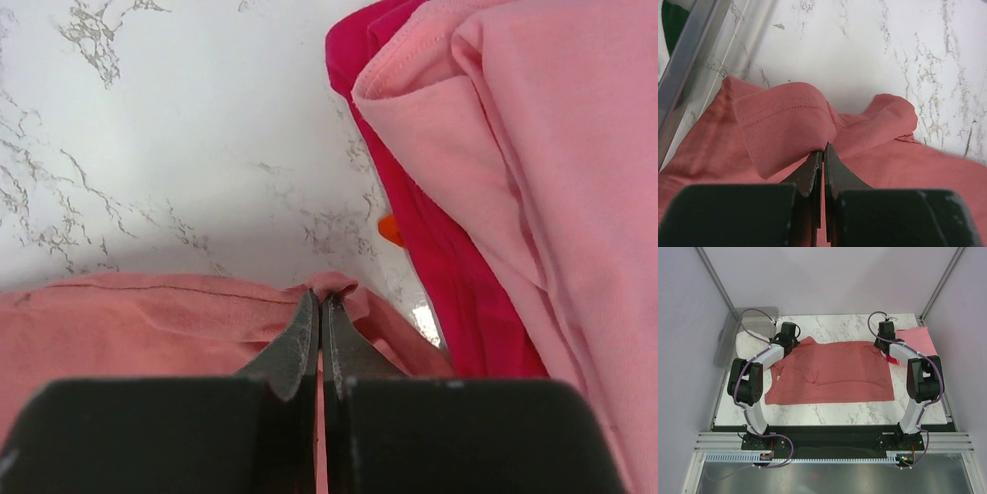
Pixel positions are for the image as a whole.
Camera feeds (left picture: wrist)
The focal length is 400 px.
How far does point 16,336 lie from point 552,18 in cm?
29.5

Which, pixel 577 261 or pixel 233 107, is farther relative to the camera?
pixel 233 107

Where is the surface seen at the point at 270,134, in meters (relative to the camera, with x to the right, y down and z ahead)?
(-0.031, -0.062, 0.220)

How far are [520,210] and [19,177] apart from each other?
0.885 ft

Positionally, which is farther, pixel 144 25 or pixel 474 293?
pixel 144 25

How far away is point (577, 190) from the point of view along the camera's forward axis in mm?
125

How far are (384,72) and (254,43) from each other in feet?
0.369

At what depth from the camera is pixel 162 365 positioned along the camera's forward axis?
219 mm

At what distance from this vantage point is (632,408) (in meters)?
0.126

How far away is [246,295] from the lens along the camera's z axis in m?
0.207

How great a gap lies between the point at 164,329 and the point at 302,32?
0.176 metres

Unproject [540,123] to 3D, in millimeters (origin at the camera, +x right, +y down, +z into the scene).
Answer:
(67, -39, 125)

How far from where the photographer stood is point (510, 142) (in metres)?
0.129

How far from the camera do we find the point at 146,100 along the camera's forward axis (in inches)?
8.98

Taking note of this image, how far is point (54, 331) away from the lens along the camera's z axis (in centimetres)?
22.6

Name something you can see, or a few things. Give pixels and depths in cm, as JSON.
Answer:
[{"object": "bright red t-shirt", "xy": [432, 247], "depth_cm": 19.0}]

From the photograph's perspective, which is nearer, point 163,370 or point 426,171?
point 426,171

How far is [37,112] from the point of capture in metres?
0.235
